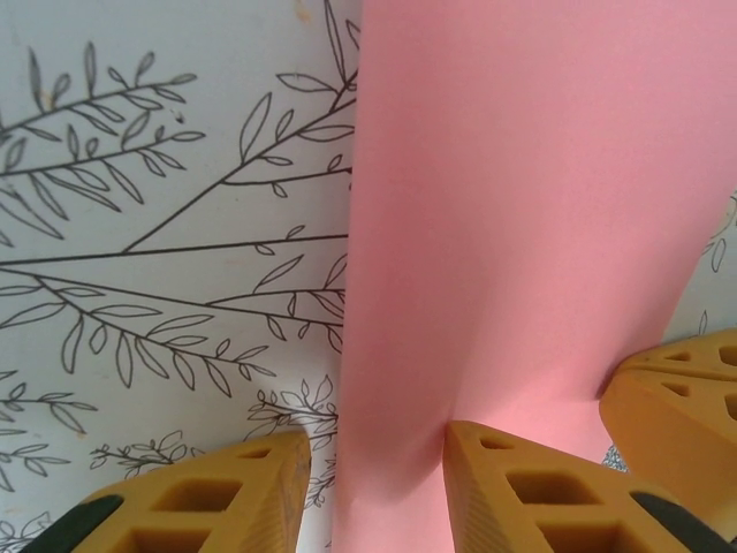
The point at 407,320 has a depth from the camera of 8.1 centimeters.
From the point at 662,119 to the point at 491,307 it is 4.8 centimeters.
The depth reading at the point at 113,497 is 6.4 centimeters.
